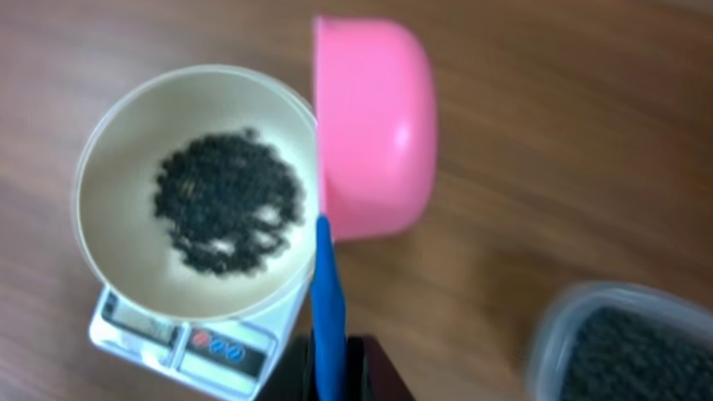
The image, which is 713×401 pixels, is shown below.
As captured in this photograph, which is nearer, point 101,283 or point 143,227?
point 143,227

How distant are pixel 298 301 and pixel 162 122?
0.563 feet

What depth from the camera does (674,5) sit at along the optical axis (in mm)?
413

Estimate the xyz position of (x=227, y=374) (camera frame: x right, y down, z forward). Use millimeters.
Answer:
(-102, 138, 319)

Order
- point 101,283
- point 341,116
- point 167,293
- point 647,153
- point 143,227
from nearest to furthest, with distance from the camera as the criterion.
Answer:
point 341,116
point 167,293
point 143,227
point 101,283
point 647,153

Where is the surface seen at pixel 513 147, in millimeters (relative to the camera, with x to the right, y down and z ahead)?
(143, -49, 382)

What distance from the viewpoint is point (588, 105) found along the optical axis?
39.3cm

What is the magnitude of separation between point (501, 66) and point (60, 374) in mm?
477

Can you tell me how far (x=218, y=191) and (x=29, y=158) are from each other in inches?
8.03

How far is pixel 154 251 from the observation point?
30.0 centimetres

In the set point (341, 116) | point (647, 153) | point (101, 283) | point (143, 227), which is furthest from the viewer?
point (647, 153)

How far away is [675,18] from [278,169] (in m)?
0.411

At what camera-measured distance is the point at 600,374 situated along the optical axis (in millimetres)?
295

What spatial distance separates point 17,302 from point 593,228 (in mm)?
507

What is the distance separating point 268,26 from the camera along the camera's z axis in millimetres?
396

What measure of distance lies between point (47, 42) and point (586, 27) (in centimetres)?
52.4

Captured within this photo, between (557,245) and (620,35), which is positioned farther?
(620,35)

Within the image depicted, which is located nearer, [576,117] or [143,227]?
[143,227]

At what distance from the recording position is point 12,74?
378 mm

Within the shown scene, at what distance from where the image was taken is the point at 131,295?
9.79 inches

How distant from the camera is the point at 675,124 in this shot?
1.288 feet

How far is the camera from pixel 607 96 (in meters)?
0.395

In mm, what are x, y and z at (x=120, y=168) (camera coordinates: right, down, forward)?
(-168, -23, 284)
